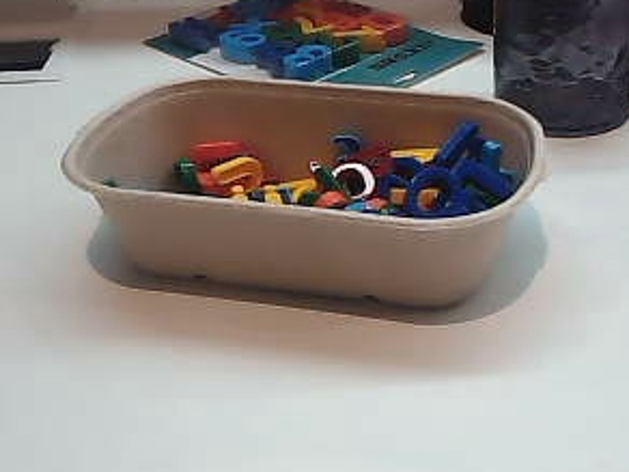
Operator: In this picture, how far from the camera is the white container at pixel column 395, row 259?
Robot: Estimated at 0.350m.
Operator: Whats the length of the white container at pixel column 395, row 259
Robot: 0.174m, roughly.
